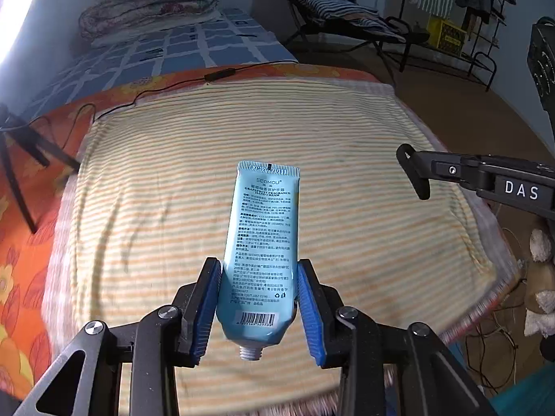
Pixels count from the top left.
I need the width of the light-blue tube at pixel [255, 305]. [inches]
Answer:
Around 1.3 in, I'd say.
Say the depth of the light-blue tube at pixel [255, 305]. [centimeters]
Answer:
Around 9.8 cm.
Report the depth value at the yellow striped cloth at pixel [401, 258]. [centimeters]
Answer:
Roughly 23.5 cm.
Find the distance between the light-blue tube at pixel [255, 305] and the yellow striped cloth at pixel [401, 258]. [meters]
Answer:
It comes to 0.211 m.
